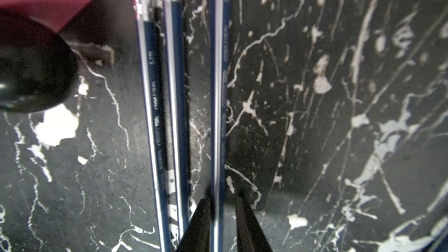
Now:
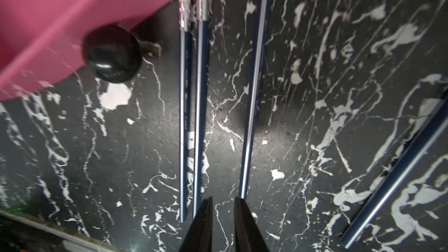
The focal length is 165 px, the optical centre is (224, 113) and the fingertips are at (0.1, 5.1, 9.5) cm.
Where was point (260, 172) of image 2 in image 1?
[272, 220]
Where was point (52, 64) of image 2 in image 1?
out of view
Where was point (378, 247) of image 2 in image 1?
out of view
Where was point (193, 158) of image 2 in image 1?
[176, 205]
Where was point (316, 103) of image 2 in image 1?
[353, 119]
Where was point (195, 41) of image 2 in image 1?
[164, 37]
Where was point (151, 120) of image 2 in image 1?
[112, 157]
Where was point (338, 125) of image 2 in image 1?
[386, 149]
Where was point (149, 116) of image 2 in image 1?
[107, 152]
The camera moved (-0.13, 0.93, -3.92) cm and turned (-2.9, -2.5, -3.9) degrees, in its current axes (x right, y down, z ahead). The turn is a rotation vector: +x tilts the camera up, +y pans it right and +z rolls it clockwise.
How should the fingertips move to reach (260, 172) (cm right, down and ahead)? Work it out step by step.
Same point in image 1: (272, 220)
Lens distortion: small
Corrected for the turn = (272, 220) rotated by (2.9, 2.5, 3.9) degrees = (271, 213)
Disparity in y = 213 - 172 = 41 px
Pixels from centre = 213 - 113 = 100 px
Depth = (focal length * move down - pixels from centre * move ahead) / disparity = (165 * 0.93 - 100 * (-3.92)) / 41 = (153.45 - (-392)) / 41 = 545.45 / 41 = 13.3 cm
Right of the camera ≈ 2.9 cm
Down from the camera ≈ 4.5 cm
From the fingertips = (right, down, depth) - fingertips = (2.9, 4.5, 13.3) - (0.1, 5.1, 9.5) = (2.8, -0.6, 3.8) cm
Between the fingers? no
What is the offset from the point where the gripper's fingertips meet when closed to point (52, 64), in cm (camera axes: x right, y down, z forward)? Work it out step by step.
Same point in image 1: out of view, so can't triangulate
Estimated depth ≈ 10.3 cm
Right of the camera ≈ -10.7 cm
Down from the camera ≈ -2.9 cm
From the fingertips = (right, down, depth) - fingertips = (-10.7, -2.9, 10.3) - (0.1, 5.1, 9.5) = (-10.8, -8.0, 0.8) cm
Between the fingers? no
